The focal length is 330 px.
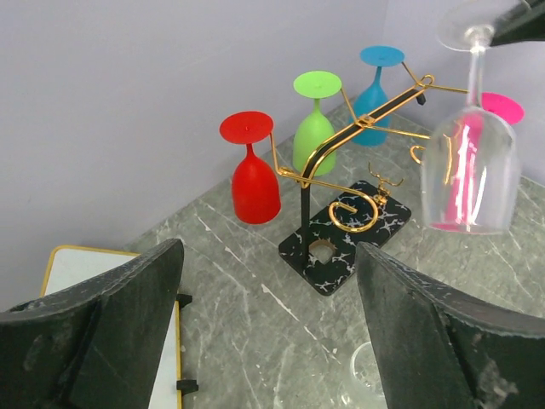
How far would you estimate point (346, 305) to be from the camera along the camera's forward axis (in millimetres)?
594

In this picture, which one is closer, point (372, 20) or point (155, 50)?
point (155, 50)

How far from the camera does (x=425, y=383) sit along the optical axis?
3.33 inches

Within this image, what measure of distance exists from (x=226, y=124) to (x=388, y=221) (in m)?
0.397

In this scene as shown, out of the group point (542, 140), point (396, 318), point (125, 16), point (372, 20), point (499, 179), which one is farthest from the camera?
point (372, 20)

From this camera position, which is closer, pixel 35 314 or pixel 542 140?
pixel 35 314

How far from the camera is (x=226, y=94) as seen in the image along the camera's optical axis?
0.677 meters

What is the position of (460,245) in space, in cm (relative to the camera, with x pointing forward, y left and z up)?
(65.0, -37.1, -7.7)

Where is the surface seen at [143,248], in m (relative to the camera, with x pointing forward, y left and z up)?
(0.709, 0.273, -0.089)

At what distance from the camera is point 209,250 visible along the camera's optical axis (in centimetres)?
69.3

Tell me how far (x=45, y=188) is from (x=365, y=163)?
0.664 meters

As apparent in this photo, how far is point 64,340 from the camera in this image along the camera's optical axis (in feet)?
0.213

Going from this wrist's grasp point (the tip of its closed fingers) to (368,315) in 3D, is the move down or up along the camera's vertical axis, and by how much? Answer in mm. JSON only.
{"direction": "down", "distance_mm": 25}

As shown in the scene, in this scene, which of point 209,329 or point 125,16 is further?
point 209,329

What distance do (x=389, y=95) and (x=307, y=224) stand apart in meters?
0.624

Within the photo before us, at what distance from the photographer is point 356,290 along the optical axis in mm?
610

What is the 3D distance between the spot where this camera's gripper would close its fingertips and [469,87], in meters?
0.241

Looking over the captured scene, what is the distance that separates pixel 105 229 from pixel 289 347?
0.423 meters

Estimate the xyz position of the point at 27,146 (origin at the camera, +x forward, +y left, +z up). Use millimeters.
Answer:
(488, 361, 90)

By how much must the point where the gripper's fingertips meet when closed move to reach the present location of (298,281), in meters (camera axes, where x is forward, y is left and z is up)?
(0.483, -0.049, -0.123)

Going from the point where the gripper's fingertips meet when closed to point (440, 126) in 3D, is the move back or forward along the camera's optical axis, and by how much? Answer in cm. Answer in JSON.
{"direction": "forward", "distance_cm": 11.6}

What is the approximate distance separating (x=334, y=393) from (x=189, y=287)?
12.43 inches

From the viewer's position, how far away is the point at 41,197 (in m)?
0.543

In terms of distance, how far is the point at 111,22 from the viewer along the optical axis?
47.1 centimetres

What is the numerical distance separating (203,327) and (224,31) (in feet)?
1.745

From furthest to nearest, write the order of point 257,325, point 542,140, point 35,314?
point 542,140
point 257,325
point 35,314

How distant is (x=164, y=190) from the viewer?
2.326 feet
